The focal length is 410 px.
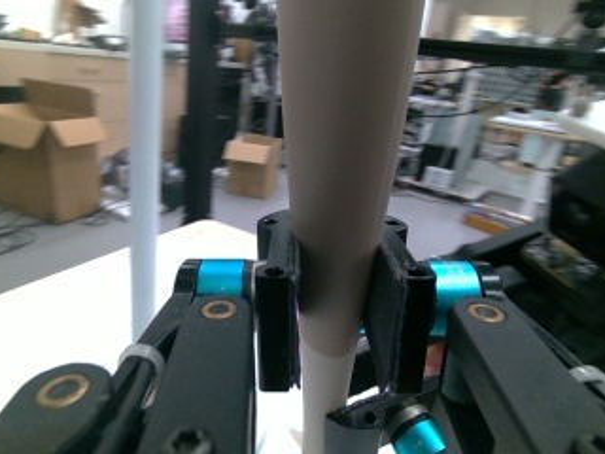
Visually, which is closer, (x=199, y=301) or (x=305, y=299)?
(x=199, y=301)

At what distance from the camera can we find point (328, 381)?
0.115m

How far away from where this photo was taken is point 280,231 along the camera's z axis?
0.091 metres

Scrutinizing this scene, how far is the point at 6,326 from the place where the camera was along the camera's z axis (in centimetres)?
39.5

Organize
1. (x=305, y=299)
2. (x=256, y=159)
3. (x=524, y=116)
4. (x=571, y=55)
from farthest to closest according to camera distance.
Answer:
(x=524, y=116) > (x=256, y=159) > (x=571, y=55) > (x=305, y=299)

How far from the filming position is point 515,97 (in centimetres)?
368.3

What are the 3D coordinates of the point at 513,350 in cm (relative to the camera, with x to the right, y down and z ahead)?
(3.2, 1.9, 6.3)

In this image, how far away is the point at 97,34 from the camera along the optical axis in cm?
271.7

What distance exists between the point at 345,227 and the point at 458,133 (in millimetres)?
3587

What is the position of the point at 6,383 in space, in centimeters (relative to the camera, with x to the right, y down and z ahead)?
(-24.8, 13.1, 33.2)

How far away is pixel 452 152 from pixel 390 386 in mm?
3522

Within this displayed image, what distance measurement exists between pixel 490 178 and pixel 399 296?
3.894 meters

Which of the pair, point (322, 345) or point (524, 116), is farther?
point (524, 116)

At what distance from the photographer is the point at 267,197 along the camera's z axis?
2830 millimetres

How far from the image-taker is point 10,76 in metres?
2.132

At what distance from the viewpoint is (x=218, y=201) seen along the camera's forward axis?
8.666 ft

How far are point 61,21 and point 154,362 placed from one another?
3159mm
